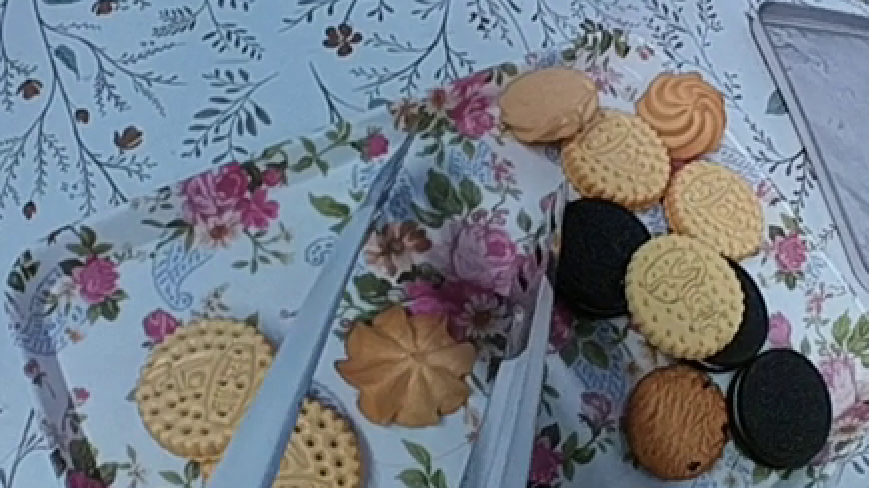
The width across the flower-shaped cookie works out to 0.041 meters.
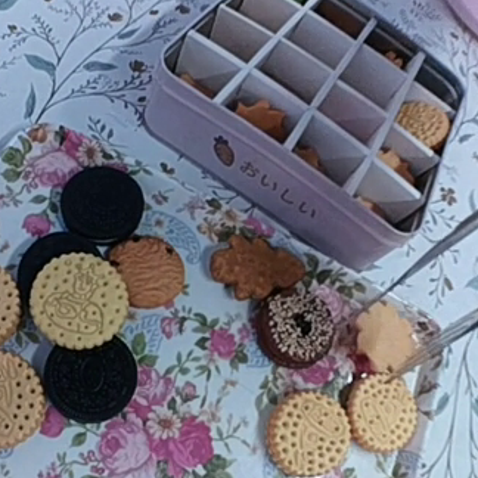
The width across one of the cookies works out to 0.048 meters.
